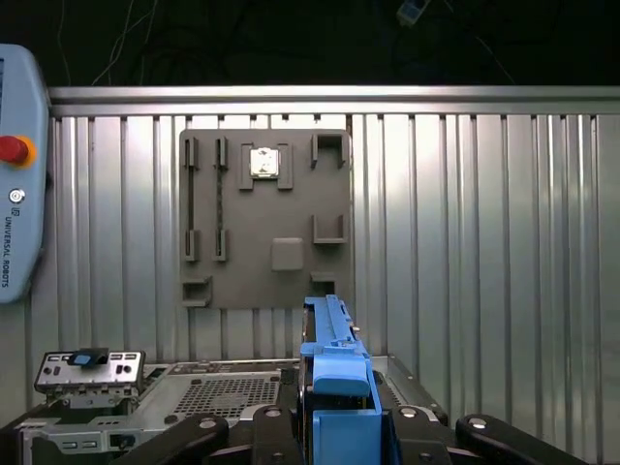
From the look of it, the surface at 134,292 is 465 mm from the camera.
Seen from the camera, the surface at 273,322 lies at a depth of 470 mm.
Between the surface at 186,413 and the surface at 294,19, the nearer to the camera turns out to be the surface at 186,413.
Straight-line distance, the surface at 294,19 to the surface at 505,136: 1066 mm.
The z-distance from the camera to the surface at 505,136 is 484 mm.
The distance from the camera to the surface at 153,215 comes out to 465 mm.
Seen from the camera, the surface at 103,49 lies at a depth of 1282 mm.
